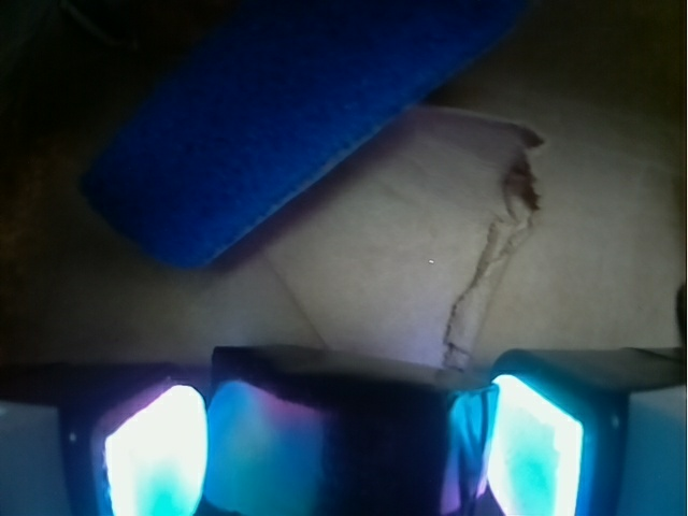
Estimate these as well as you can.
The camera is separated from the point at (461, 106) by 7.8 cm.
The distance between the lens and the point at (130, 55) is 7.4 cm.
The range from the camera to the point at (360, 295) is 7.4 cm.
